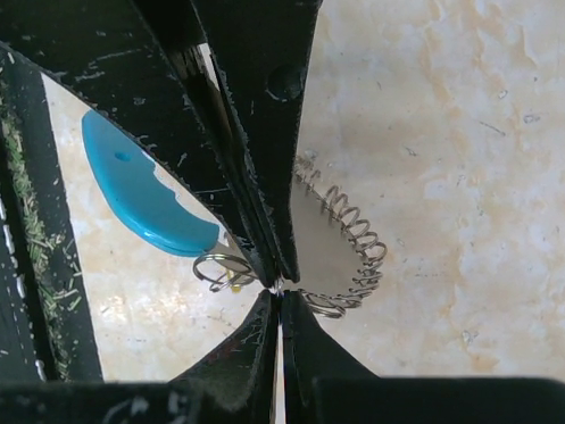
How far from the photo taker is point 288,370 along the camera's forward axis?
0.083 meters

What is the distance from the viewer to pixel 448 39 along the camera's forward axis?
11.10 inches

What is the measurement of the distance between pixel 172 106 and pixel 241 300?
0.788 feet

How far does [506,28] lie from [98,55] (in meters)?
0.287

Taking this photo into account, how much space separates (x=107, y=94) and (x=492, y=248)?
288mm

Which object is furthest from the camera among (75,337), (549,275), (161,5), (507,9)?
(75,337)

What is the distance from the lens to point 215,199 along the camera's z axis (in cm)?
10.9

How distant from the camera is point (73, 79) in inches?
2.79

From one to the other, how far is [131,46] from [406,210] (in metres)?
0.255

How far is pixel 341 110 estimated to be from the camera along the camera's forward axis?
11.39 inches

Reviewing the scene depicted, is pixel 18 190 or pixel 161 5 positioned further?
pixel 18 190

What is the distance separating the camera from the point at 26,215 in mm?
316

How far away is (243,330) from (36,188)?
26.9 centimetres

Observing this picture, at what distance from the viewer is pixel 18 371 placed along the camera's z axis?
0.315 meters

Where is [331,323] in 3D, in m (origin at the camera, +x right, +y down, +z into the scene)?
(0.035, 0.079, 0.310)

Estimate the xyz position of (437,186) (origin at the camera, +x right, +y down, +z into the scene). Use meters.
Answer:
(0.103, -0.017, 0.296)

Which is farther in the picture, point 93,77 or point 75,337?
point 75,337

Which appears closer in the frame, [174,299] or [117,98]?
[117,98]

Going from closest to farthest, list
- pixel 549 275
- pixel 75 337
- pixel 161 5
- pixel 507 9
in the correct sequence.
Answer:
1. pixel 161 5
2. pixel 507 9
3. pixel 549 275
4. pixel 75 337

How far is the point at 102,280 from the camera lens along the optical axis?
30.7 centimetres

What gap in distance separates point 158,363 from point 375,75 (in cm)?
24.7

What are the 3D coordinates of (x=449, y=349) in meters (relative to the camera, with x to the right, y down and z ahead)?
(0.121, 0.099, 0.313)

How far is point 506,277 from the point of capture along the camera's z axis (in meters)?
0.304
